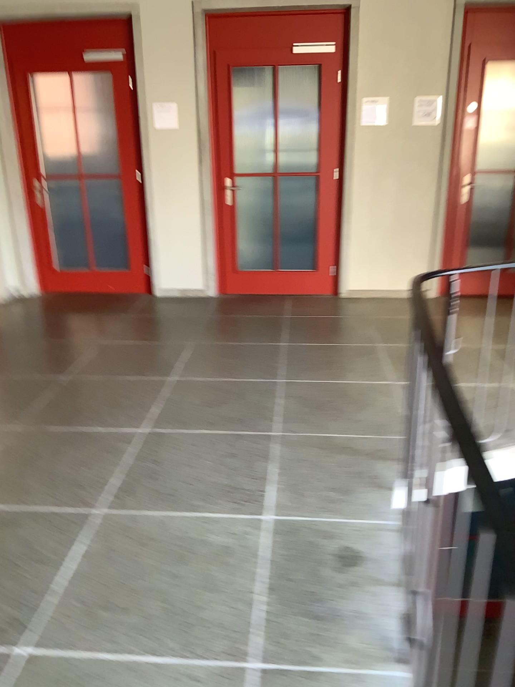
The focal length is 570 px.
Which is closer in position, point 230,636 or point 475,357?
point 230,636

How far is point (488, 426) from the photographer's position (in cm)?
291

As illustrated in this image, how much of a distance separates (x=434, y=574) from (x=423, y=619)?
0.24 metres

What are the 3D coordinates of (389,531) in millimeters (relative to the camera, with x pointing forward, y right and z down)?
(2170, 494, 719)

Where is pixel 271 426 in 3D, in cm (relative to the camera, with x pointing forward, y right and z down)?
(298, 6, 44)

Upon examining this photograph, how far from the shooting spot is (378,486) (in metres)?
2.46

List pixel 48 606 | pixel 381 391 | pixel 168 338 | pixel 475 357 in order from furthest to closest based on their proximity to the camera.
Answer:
pixel 168 338, pixel 475 357, pixel 381 391, pixel 48 606

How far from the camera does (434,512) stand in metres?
1.44

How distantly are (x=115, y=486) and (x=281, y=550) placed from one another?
2.72 ft

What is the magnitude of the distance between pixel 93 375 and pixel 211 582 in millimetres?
2049

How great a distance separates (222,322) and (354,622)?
3.15 meters

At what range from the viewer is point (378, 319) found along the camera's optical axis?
15.3ft

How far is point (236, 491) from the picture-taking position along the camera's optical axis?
2.44 meters

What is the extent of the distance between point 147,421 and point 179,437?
27 centimetres

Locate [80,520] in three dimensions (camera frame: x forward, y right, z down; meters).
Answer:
(2.27, -0.71, 0.71)

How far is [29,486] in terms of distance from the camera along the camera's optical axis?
2516 millimetres

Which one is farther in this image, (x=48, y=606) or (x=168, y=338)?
(x=168, y=338)

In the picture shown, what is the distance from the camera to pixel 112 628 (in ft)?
5.80

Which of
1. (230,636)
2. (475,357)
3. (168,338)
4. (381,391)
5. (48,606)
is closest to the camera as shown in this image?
(230,636)

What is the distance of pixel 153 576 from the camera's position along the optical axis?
6.47 ft

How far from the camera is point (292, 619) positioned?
1.79 meters

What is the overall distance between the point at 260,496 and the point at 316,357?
1.63m
